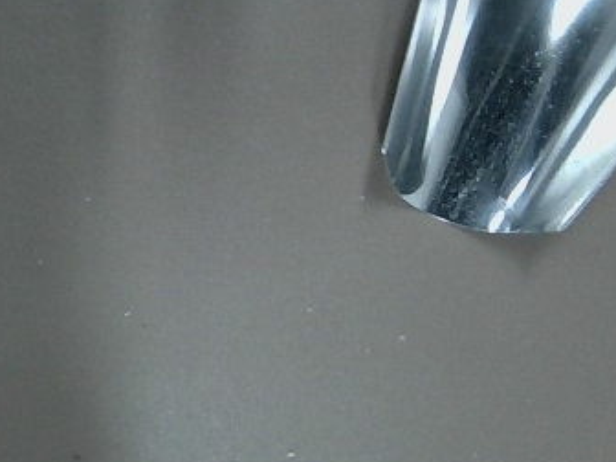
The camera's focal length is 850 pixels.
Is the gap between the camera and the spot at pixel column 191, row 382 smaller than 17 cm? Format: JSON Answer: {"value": false}
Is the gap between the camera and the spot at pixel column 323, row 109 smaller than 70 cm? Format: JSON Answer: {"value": true}
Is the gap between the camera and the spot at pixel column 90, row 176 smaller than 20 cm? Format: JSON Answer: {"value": false}
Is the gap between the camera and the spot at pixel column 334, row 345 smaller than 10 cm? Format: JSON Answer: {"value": false}
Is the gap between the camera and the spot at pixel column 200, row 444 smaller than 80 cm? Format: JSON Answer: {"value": true}
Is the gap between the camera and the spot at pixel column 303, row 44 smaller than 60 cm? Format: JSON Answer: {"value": true}
